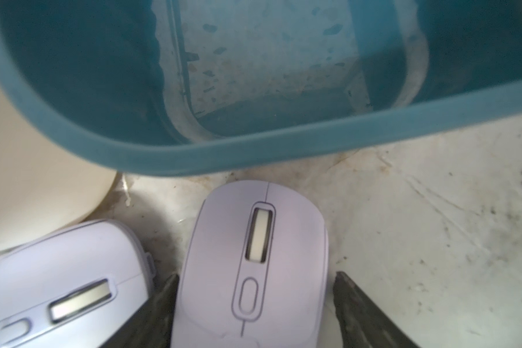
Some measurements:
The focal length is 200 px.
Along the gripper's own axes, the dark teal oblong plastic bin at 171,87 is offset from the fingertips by 4.9cm left, 7.9cm up and 5.1cm forward.
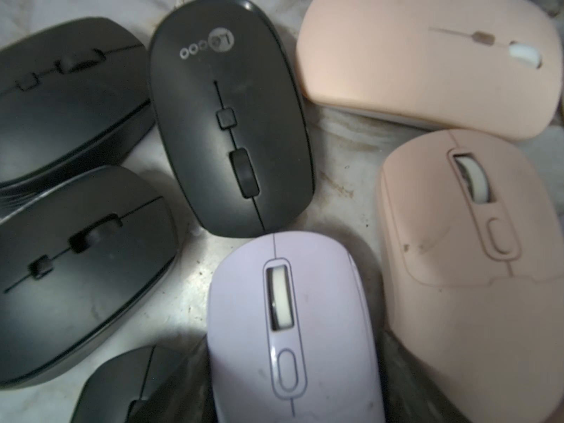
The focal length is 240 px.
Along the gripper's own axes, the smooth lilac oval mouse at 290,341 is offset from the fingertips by 0.3cm left, 2.1cm up and 1.4cm back.
